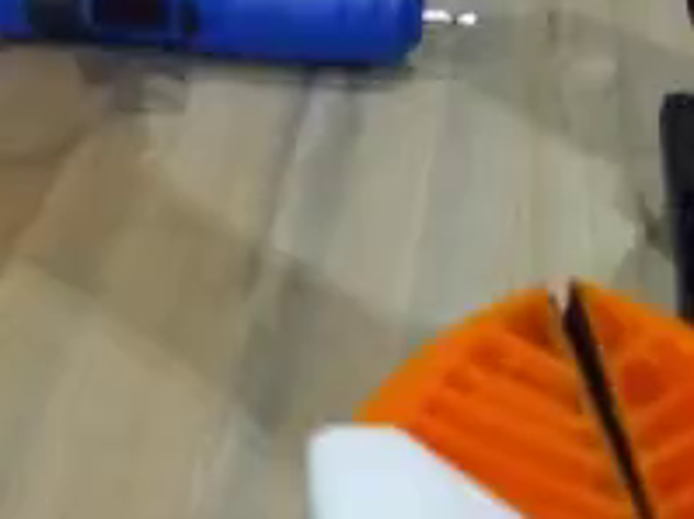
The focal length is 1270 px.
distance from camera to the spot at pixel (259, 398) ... 408 millimetres
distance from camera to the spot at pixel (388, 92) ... 579 millimetres
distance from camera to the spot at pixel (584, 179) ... 535 millimetres
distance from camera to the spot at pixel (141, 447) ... 385 millimetres
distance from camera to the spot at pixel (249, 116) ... 551 millimetres
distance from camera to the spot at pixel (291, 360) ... 425 millimetres
